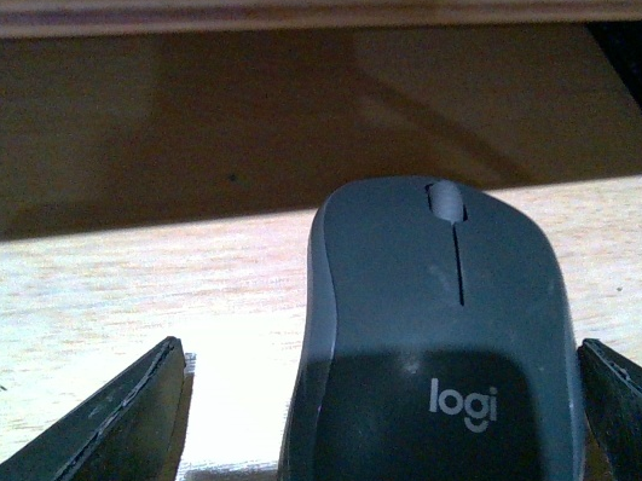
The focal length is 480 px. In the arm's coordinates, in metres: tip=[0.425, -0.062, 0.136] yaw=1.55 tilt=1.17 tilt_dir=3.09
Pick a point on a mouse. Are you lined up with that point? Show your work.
Mouse: pixel (433, 365)
Going straight down, the gripper lands at: (374, 356)
Offset right in the image: about 0.008 m
Offset up in the image: about -0.007 m
Image right, in the arm's axes = (cos(yaw), sin(yaw)) = (cos(1.55), sin(1.55)) = (0.021, 1.000)
Image up, in the arm's axes = (-sin(yaw), cos(yaw)) = (-1.000, 0.021)
Move = offset right * image right + offset up * image up = 0.008 * (0.021, 1.000) + (-0.007) * (-1.000, 0.021) = (0.007, 0.008) m
New position = tip + move = (0.425, -0.062) + (0.007, 0.008) = (0.432, -0.054) m
Distance to move = sqrt(0.007^2 + 0.008^2) = 0.011 m
Lined up (within 0.02 m)? 0.011 < 0.02, so yes
